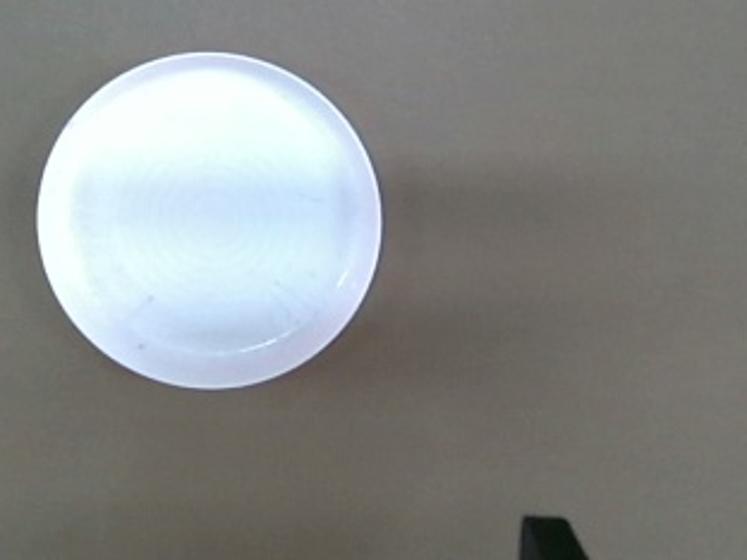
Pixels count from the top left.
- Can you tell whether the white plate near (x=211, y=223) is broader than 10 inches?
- no
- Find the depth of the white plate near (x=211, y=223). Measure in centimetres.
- 51.1 centimetres or so.
